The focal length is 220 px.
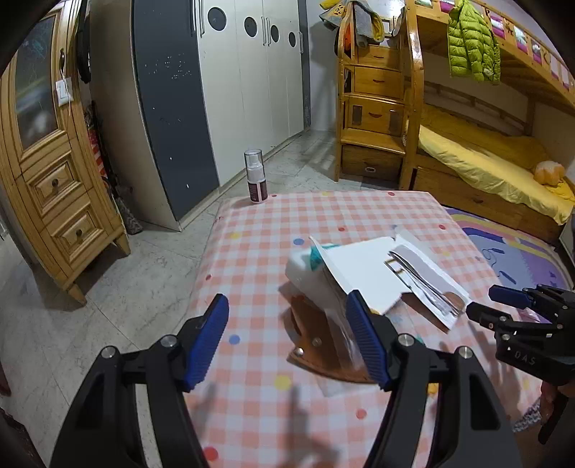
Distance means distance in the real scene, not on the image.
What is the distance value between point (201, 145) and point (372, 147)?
97.2cm

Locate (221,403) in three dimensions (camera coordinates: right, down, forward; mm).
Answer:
(-59, 143, 154)

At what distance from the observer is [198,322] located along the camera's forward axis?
0.081 meters

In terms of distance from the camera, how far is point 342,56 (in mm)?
857

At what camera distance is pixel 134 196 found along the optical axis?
99.9cm

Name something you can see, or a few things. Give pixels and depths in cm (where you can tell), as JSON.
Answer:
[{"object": "pink checked table", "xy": [252, 252], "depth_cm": 30.3}, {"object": "grey-and-white packet", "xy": [427, 277], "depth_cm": 22.5}, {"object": "bunk bed", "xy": [485, 162]}, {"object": "spray bottle", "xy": [256, 176], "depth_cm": 37.1}, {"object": "white cardboard sheet", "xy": [359, 269], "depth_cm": 21.4}, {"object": "wooden cabinet", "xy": [61, 187]}]

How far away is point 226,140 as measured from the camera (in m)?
1.200

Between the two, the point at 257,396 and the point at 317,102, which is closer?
the point at 257,396

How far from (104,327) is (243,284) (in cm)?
83.5

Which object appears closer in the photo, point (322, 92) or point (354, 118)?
point (354, 118)

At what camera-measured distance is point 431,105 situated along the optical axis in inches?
66.15

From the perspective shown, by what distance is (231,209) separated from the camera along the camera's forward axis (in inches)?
15.49

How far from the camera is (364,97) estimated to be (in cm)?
123.5

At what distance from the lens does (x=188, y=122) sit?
876mm

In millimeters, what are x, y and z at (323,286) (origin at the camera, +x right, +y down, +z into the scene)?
(33, 39, 198)

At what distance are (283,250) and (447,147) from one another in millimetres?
1279

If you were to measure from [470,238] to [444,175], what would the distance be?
0.398 metres

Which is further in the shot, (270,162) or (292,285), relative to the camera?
(270,162)
